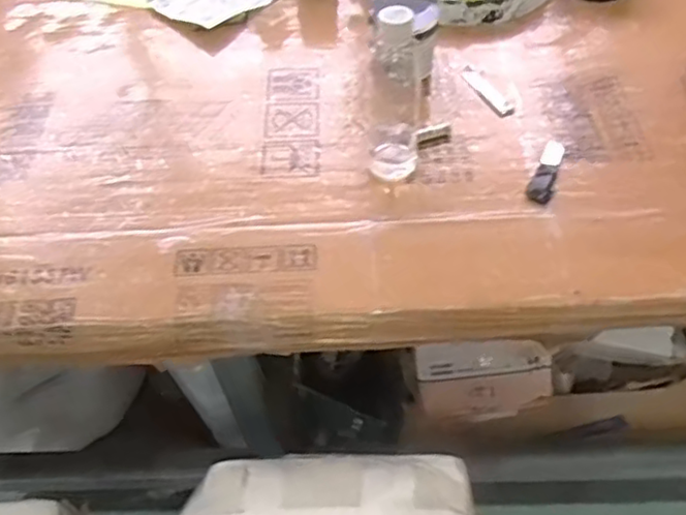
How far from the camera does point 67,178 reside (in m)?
0.735

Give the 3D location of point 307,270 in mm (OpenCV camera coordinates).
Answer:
(-34, 12, 659)

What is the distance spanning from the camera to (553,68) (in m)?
0.845

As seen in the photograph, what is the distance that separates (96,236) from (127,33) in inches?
13.31

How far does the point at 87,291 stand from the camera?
2.123ft

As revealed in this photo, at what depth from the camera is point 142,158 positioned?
2.478 feet

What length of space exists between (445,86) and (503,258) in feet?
0.829

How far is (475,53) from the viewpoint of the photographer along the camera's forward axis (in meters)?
0.858

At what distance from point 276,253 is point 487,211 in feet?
0.718

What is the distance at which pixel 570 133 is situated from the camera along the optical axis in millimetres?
775

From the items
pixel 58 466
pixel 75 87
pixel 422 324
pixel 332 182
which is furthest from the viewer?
pixel 58 466

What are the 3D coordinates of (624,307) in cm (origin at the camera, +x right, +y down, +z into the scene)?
(25.7, 4.6, 62.7)

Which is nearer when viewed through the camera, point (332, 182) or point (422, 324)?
point (422, 324)

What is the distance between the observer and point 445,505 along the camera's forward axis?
0.686 meters

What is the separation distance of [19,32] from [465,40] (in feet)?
1.884

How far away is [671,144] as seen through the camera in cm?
75.8

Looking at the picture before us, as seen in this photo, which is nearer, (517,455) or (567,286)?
(567,286)

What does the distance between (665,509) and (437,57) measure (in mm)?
901

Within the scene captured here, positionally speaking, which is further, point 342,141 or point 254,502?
point 342,141

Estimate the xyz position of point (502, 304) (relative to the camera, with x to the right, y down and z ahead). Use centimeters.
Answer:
(14.9, 4.4, 64.4)

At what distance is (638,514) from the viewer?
121.6cm

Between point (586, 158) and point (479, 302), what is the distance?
228 millimetres

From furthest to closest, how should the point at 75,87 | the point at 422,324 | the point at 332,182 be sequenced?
the point at 75,87, the point at 332,182, the point at 422,324
